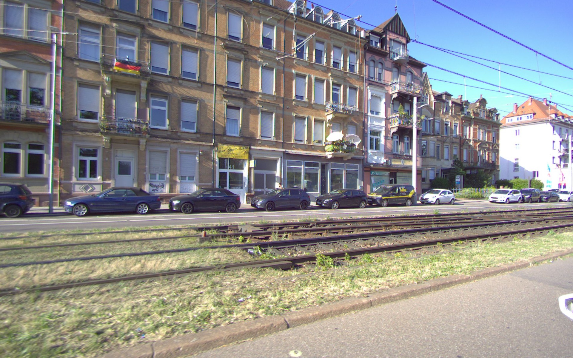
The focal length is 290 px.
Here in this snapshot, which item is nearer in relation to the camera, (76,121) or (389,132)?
(76,121)

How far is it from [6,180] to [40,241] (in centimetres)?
1416

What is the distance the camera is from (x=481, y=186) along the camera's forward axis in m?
43.2

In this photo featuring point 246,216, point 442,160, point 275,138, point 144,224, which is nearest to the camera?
point 144,224

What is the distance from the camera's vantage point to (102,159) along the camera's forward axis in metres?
18.6

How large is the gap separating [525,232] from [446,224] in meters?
2.36

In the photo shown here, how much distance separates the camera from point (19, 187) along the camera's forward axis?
13.8 metres

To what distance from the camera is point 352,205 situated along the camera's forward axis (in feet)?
76.1

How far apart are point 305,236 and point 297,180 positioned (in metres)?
23.5

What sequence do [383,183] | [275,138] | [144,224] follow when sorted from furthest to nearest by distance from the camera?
[383,183] > [275,138] > [144,224]

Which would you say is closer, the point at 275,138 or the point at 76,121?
the point at 76,121

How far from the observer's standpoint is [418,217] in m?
12.9

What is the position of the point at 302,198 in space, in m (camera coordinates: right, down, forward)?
(0.95, 1.18, 20.55)

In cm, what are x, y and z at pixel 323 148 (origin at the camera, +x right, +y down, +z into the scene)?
(325, -287, 2709)

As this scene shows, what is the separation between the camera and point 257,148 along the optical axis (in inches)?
933

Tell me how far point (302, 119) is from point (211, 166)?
9255 mm

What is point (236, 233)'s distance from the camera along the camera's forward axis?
794 centimetres

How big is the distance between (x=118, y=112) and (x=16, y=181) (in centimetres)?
661

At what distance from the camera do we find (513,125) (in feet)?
229

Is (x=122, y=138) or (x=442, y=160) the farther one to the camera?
(x=442, y=160)

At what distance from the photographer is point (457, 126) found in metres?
48.0

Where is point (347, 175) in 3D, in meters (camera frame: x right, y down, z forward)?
(5.79, -0.54, 28.75)

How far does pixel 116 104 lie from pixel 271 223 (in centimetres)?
1526
